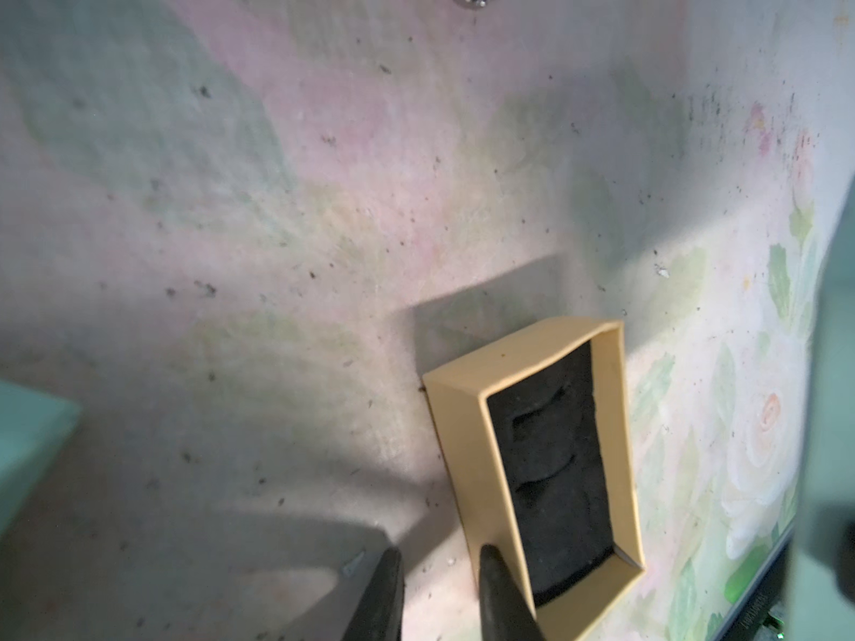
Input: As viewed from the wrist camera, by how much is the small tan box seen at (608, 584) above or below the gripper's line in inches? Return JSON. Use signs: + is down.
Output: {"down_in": 0.9}
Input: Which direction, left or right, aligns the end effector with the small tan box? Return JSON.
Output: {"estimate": "right"}
